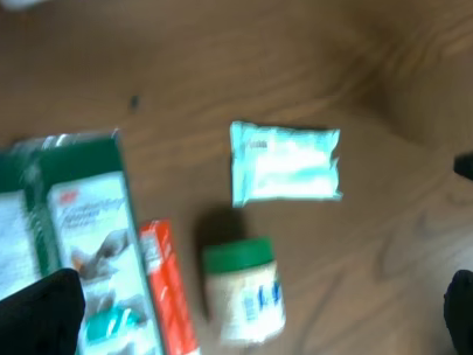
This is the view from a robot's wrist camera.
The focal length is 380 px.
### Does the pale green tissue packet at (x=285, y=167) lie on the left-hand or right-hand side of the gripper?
I'd say right.

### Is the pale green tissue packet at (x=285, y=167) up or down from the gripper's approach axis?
The gripper should go down.

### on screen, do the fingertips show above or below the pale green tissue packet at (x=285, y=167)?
The fingertips appear below the pale green tissue packet at (x=285, y=167) in the image.

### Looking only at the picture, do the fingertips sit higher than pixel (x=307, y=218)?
No.

